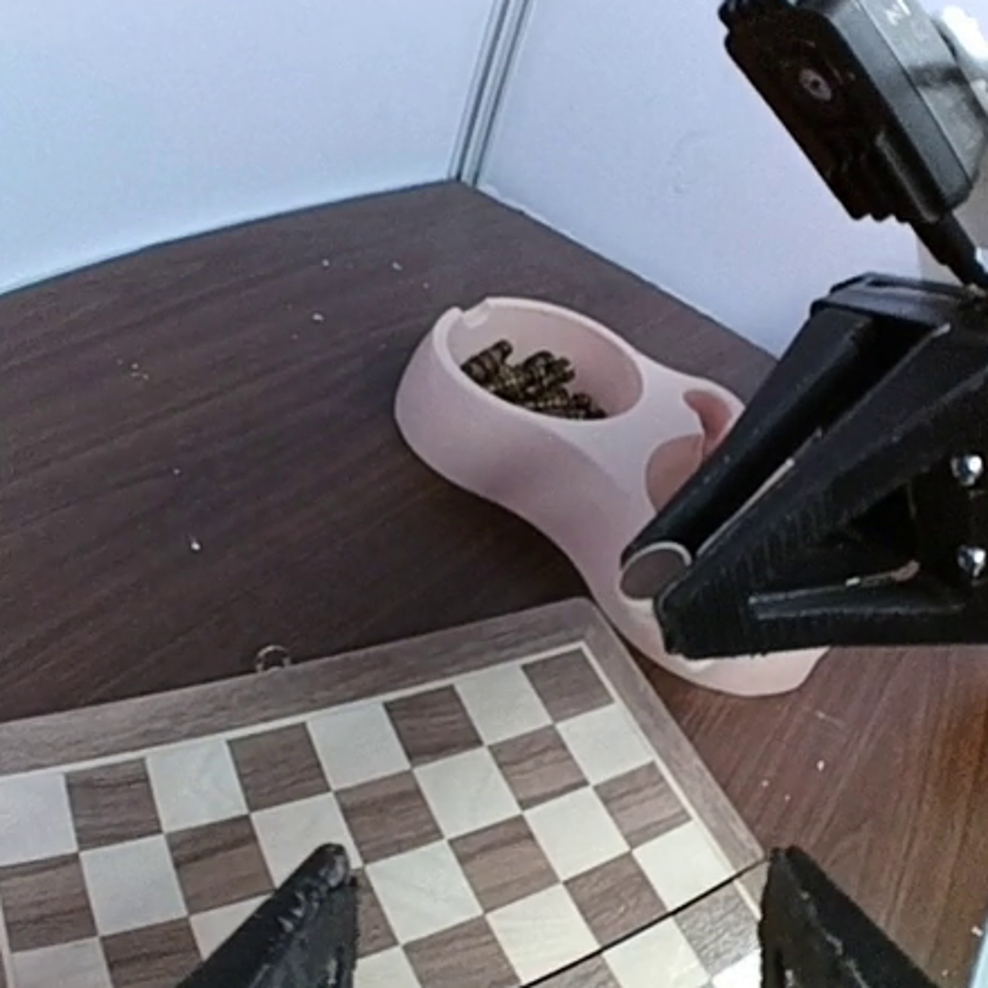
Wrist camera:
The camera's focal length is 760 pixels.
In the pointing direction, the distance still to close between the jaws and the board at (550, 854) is 0.11 m.
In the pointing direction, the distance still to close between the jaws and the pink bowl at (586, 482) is 0.29 m.
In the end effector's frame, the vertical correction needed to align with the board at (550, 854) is 0.13 m down.
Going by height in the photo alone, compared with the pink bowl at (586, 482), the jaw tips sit lower.
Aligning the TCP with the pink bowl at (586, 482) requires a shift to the right.
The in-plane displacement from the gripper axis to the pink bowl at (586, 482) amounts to 0.01 m right and 0.06 m down.
